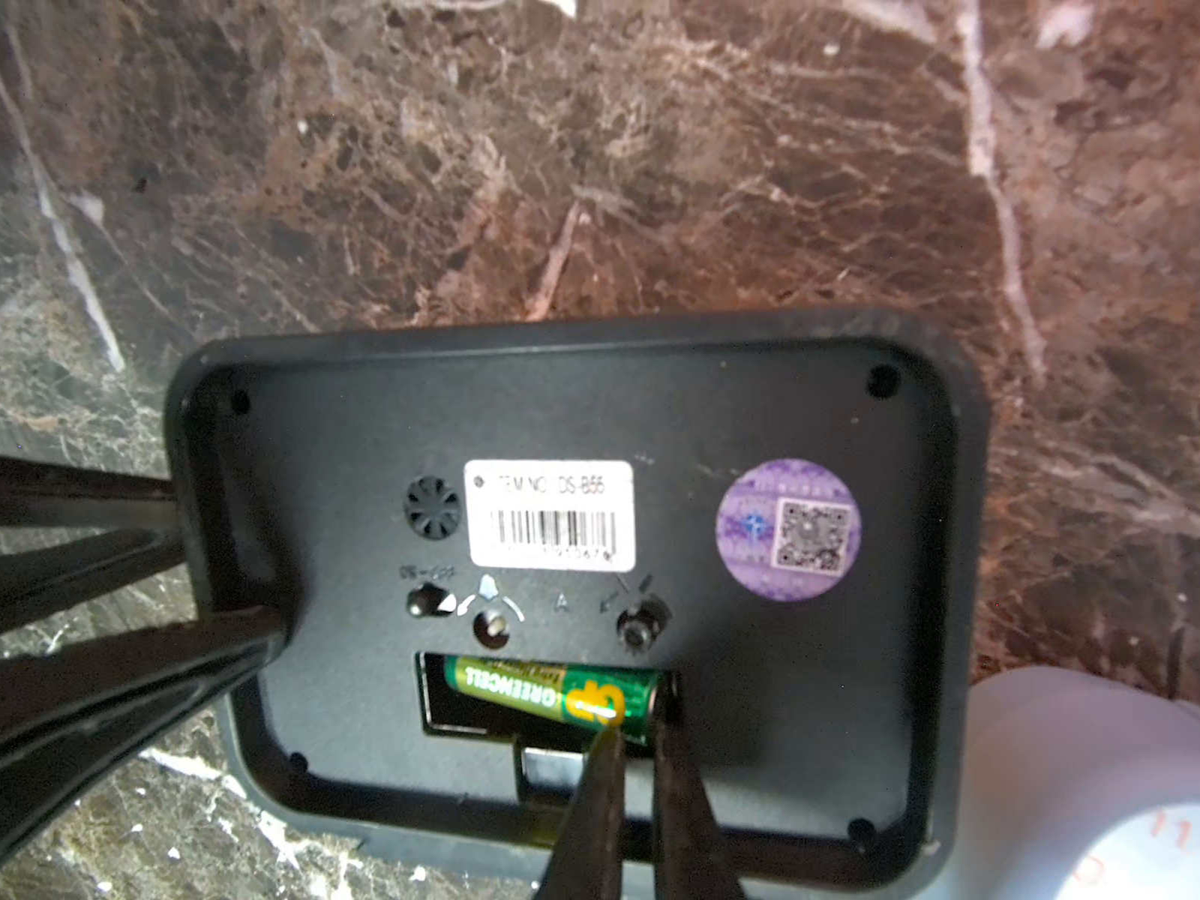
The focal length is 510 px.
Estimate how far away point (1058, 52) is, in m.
0.096
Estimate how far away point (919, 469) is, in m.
0.080
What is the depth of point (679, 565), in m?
0.090
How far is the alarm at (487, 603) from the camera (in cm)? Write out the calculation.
True span ~ 14.7 cm
Opposite edges: (197, 603), (973, 603)
Apparent span = 973 - 197 = 776 px
Depth = focal length * true span / apparent span = 510 * 14.7 / 776 = 9.7 cm
